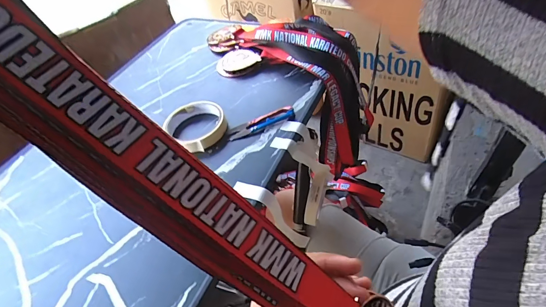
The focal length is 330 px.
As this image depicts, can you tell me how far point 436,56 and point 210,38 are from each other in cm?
55.7

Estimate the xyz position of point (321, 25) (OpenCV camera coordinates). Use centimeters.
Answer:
(9.0, -23.2, 60.2)

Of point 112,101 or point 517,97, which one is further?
point 517,97

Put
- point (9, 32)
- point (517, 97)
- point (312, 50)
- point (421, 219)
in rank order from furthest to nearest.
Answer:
point (421, 219) → point (312, 50) → point (517, 97) → point (9, 32)

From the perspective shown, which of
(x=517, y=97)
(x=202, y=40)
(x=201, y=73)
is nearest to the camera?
(x=517, y=97)

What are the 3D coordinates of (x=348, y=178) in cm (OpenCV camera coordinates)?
(22.3, 7.4, 93.9)

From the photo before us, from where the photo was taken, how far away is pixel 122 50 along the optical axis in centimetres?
79.6

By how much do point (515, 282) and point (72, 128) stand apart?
0.227 metres

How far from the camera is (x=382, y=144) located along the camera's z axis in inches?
52.50

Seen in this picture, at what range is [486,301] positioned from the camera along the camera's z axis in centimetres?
16.9

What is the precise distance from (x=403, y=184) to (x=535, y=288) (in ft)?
3.671

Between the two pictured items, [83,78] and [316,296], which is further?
[316,296]

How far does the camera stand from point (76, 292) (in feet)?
1.202

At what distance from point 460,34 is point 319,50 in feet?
1.243

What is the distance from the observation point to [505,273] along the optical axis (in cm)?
16.8

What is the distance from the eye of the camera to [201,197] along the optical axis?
16.7cm

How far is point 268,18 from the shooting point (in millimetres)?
1383

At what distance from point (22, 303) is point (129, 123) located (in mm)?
338

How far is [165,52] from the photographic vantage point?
2.270 ft

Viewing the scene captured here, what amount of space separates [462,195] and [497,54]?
0.651m

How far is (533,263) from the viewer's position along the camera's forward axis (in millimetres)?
160

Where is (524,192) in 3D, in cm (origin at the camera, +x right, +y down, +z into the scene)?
(15.9, 2.4, 19.1)

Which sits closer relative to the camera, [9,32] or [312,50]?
[9,32]
